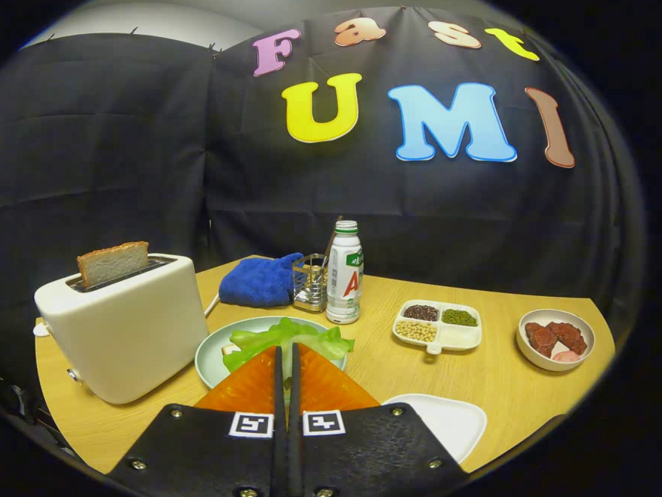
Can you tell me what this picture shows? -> A gripper with orange fingers reaches toward leafy lettuce on a plate, on a wooden table with a toaster holding bread, a bottle, a blue cloth and dishes of food, in front of a black curtain with colourful letters.
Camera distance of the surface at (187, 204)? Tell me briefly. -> Looks like 98 cm.
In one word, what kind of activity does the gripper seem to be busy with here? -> Cooking
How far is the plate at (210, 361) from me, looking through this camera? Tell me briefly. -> That's 28 cm.
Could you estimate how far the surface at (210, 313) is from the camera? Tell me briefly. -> Around 45 cm.
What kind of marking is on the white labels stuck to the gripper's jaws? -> Black-and-white square marker codes
